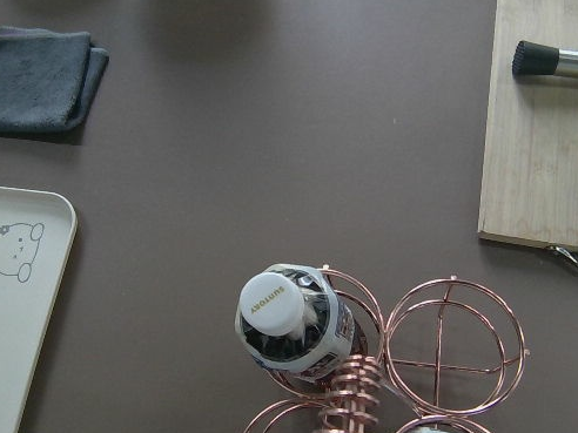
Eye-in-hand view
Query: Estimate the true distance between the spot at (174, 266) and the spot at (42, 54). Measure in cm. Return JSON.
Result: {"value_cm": 28.6}
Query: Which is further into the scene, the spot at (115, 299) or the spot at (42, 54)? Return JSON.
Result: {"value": "spot at (42, 54)"}
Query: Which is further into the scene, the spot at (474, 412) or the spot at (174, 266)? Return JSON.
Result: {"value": "spot at (174, 266)"}
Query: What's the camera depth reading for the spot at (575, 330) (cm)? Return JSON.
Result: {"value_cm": 46.5}
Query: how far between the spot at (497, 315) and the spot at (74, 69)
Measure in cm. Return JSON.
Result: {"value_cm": 48.8}
